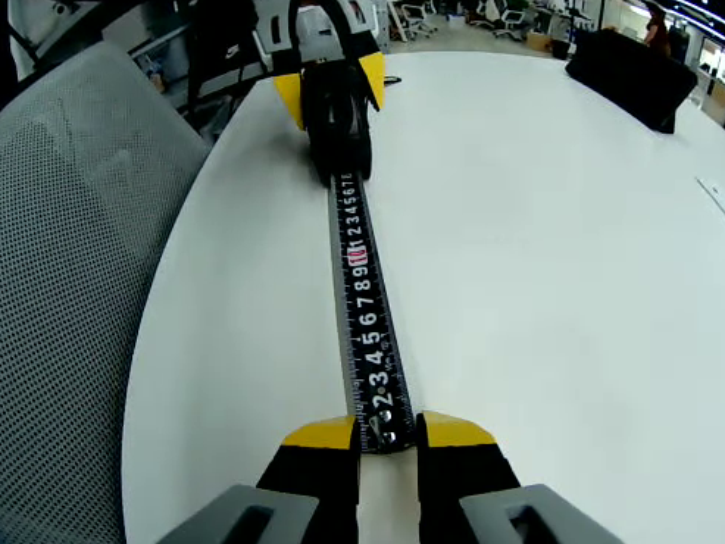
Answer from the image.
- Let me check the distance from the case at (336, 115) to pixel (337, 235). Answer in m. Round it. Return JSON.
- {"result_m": 0.09}
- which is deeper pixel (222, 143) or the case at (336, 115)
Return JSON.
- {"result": "pixel (222, 143)"}
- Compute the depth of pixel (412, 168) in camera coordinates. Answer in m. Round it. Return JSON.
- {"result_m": 0.24}
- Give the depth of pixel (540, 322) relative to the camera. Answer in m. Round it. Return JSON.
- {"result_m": 0.14}
